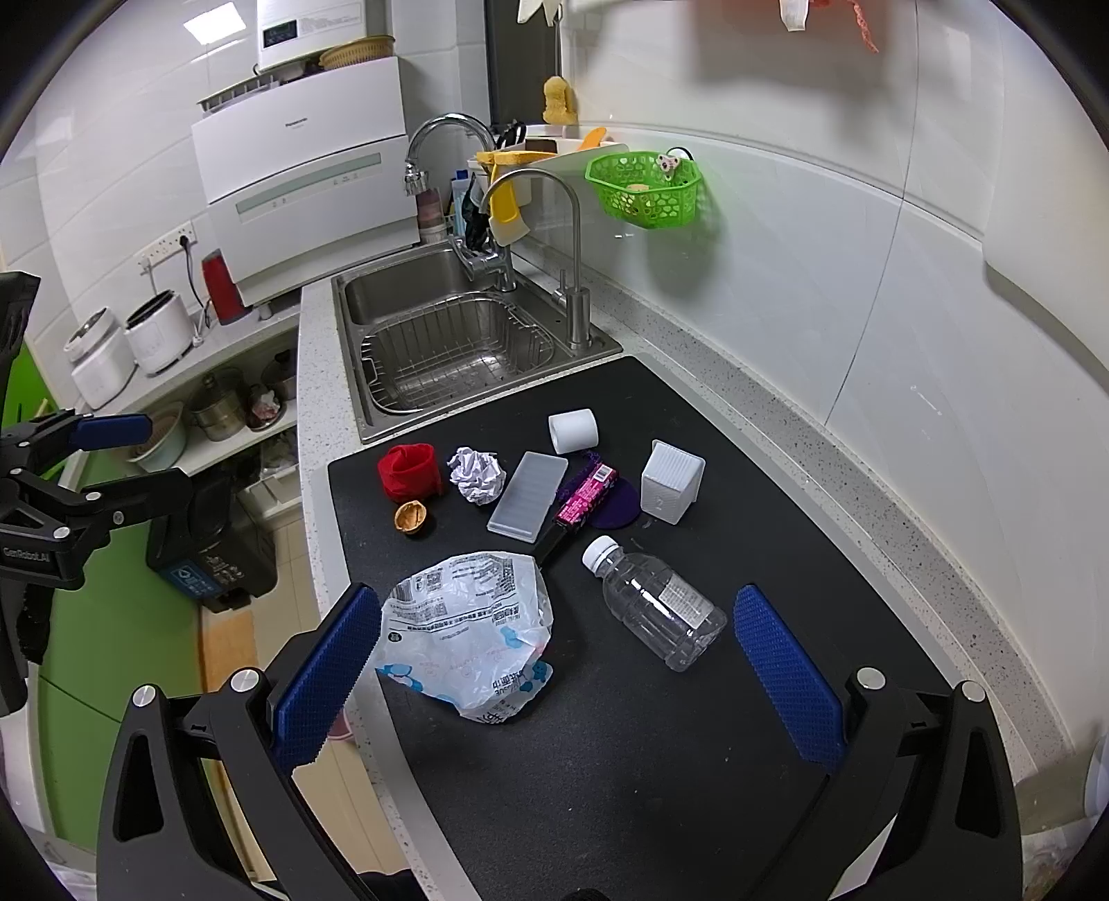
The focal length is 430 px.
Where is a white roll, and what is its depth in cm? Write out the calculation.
Pixel: (574, 430)
Endpoints: (550, 436), (597, 426)
Size in pixels = sqrt((597 - 550)**2 + (436 - 426)**2) = 48 px
True size ~ 5.2 cm
Depth = focal length * true size / size in pixels = 430 * 5.2 / 48 = 46.6 cm
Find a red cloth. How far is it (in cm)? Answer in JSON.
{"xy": [409, 472], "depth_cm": 39.6}
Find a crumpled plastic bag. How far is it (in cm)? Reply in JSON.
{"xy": [472, 631], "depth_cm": 29.8}
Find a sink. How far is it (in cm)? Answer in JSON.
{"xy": [444, 347], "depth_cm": 82.6}
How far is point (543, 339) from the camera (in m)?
0.665
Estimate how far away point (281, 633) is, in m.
1.123
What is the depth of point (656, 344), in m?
0.622
